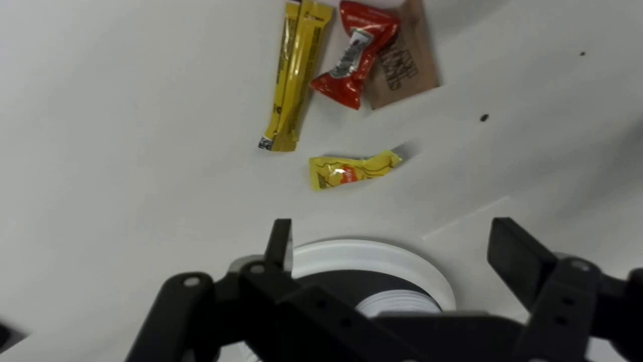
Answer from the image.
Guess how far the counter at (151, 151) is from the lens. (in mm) Roughly 296 mm from the viewpoint.
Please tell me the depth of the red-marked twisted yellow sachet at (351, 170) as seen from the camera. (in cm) That's 29.2 cm.
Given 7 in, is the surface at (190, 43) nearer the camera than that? No
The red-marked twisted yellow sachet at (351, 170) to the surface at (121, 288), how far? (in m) Just about 0.289 m.
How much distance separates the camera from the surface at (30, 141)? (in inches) Somewhere near 11.4 in.
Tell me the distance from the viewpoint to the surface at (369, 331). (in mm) About 80 mm.
